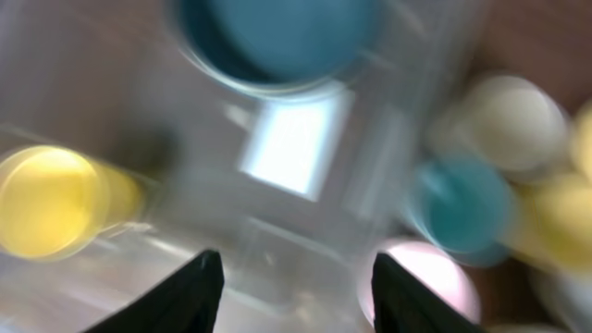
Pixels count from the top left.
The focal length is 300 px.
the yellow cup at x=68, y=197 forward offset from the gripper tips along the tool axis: 106 mm
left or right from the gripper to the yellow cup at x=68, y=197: Left
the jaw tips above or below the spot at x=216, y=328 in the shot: Above
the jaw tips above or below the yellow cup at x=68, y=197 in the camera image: Below
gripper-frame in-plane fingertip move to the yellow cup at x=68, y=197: Left 157 mm; down 35 mm
